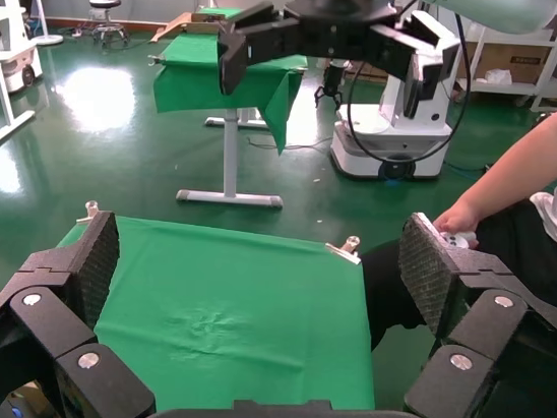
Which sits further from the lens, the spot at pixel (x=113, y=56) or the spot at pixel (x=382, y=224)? The spot at pixel (x=113, y=56)
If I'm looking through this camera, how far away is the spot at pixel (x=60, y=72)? About 4.02 metres
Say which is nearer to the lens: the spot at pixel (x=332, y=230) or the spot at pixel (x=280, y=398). The spot at pixel (x=280, y=398)
